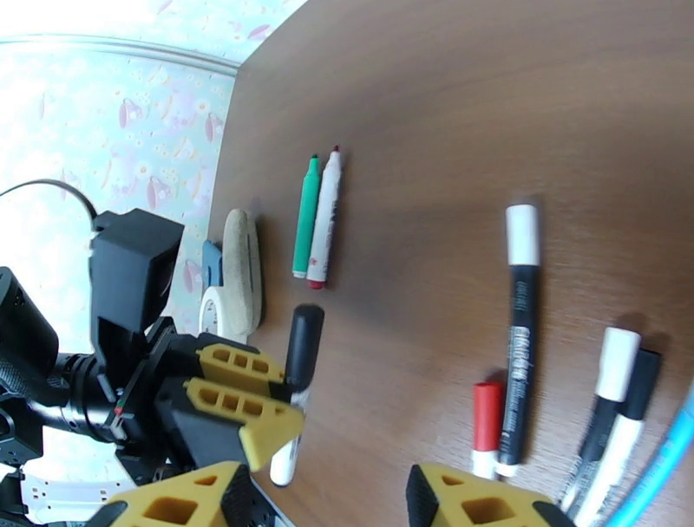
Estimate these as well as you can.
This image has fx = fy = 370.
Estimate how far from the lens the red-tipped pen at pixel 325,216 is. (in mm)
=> 315 mm
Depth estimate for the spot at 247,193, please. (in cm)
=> 50.0 cm
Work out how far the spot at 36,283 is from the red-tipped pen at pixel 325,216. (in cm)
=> 60.0 cm
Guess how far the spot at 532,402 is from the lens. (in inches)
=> 6.7 in
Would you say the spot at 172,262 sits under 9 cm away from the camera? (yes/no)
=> no
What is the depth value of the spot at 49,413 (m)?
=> 0.167 m
